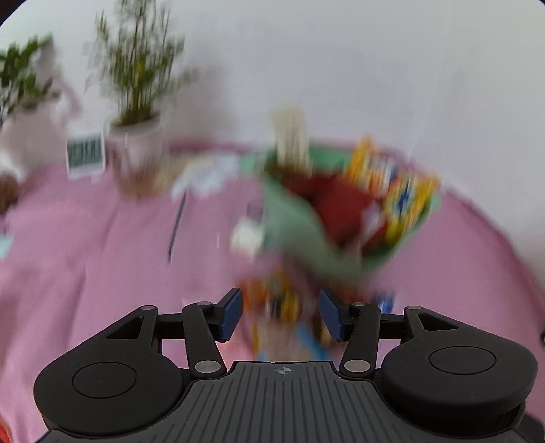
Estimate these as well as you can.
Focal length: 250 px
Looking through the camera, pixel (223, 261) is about twenty-eight centimetres away.
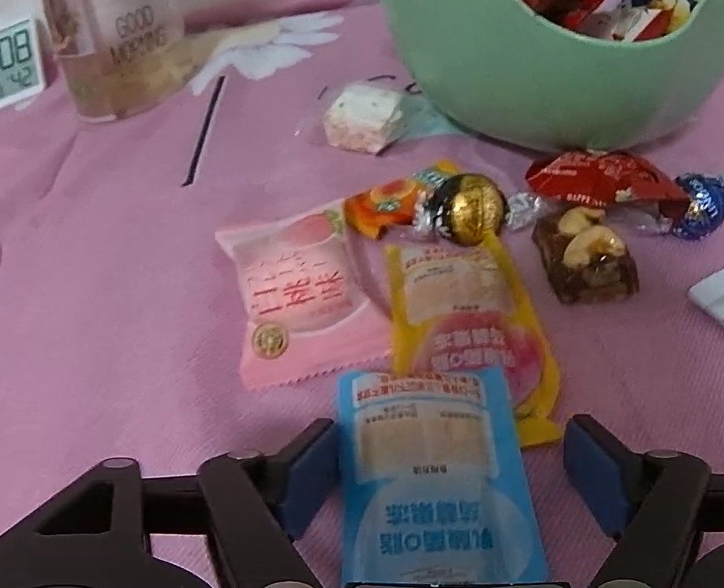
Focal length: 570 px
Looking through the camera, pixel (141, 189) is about twenty-eight centimetres away.
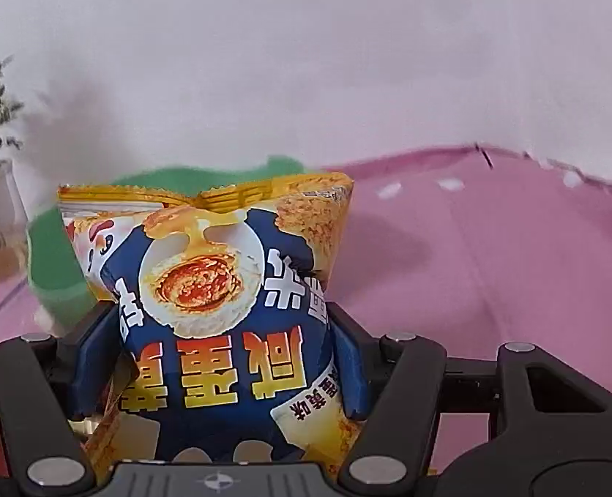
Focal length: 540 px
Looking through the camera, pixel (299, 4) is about fifty-six centimetres away.
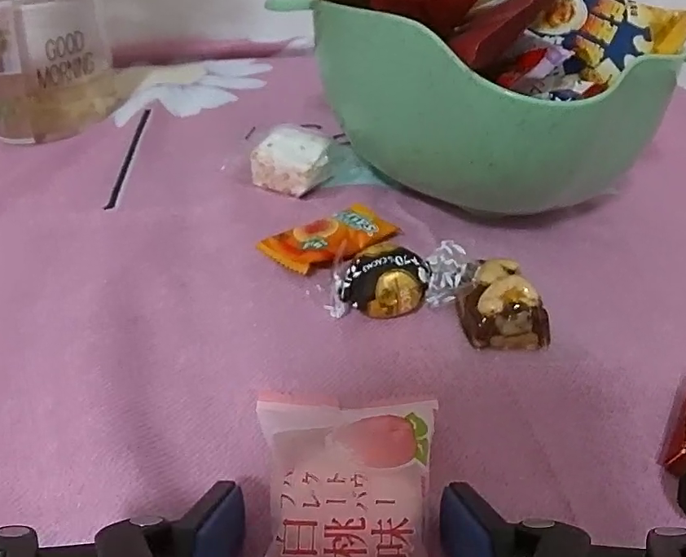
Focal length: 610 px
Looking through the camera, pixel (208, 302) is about twenty-three centimetres away.
